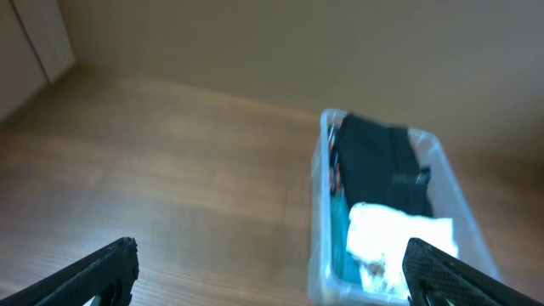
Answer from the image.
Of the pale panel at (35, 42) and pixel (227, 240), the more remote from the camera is the pale panel at (35, 42).
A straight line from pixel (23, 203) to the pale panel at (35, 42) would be 383 millimeters long.
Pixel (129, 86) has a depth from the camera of 743 millimeters.
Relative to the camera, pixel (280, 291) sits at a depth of 464 millimeters.
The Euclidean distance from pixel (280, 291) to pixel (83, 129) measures 544 millimeters.
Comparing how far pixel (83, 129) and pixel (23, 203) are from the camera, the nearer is pixel (23, 203).
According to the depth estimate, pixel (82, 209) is 490 millimeters from the camera.
